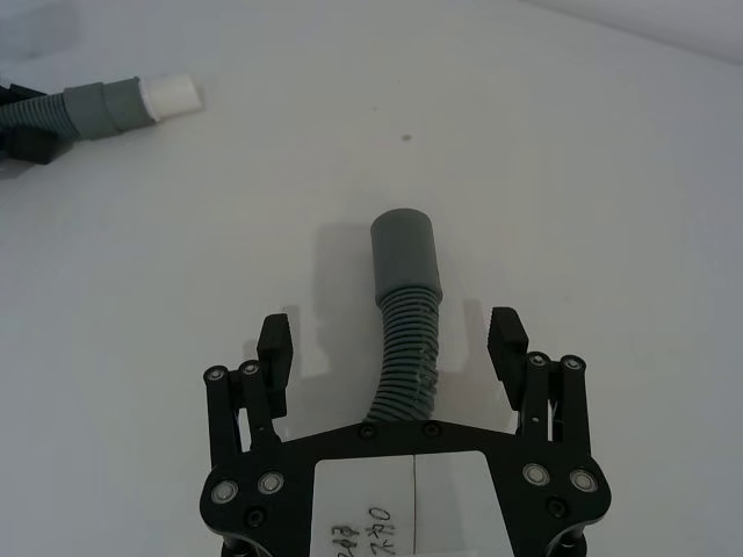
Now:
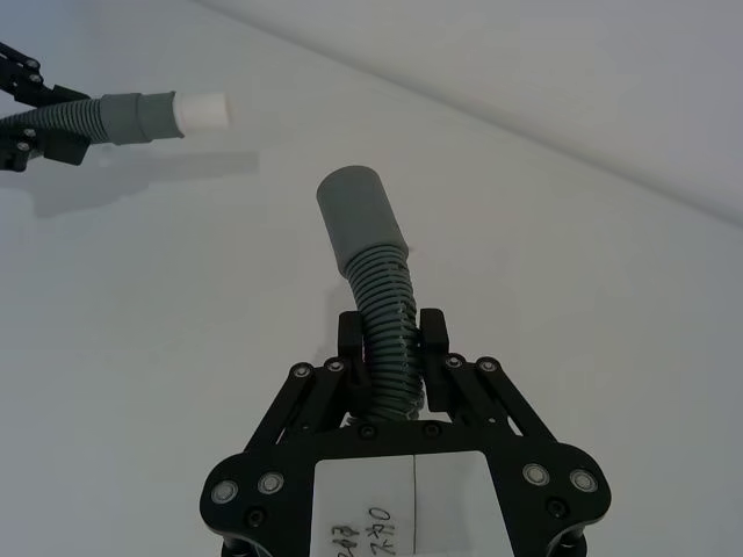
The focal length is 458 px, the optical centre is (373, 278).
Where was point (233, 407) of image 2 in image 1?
[209, 346]
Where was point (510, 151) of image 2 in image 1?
[507, 58]
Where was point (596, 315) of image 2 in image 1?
[610, 228]
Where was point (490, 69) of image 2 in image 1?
out of view
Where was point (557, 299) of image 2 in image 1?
[567, 214]
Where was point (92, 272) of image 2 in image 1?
[40, 207]
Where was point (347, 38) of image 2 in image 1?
out of view
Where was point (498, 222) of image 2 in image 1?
[498, 134]
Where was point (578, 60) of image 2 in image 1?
out of view
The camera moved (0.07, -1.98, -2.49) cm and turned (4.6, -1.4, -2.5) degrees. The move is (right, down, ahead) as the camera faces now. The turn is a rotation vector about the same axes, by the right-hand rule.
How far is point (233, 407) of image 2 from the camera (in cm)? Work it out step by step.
Same point in image 1: (209, 346)
Lens distortion: small
Without the rotation = (209, 346) rotated by (-4.6, 1.4, 2.5) degrees = (216, 376)
Parallax in y = 376 − 407 = -31 px
Pixels from centre = 376 − 278 = 98 px
Depth = (focal length × move down − pixels from centre × move ahead) / parallax = (458 × (-1.98) − 98 × (-2.49)) / (-31) = (-906.84 − (-244.02)) / (-31) = -662.82 / (-31) = 21.4 cm
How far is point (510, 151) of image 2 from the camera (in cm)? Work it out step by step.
Same point in image 1: (507, 58)
Lens distortion: small
Without the rotation = (507, 58) rotated by (-4.6, 1.4, 2.5) degrees = (523, 106)
Parallax in y = 106 − 151 = -45 px
Pixels from centre = 106 − 278 = -172 px
Depth = (focal length × move down − pixels from centre × move ahead) / parallax = (458 × (-1.98) − (-172) × (-2.49)) / (-45) = (-906.84 − 428.28) / (-45) = -1335.12 / (-45) = 29.7 cm
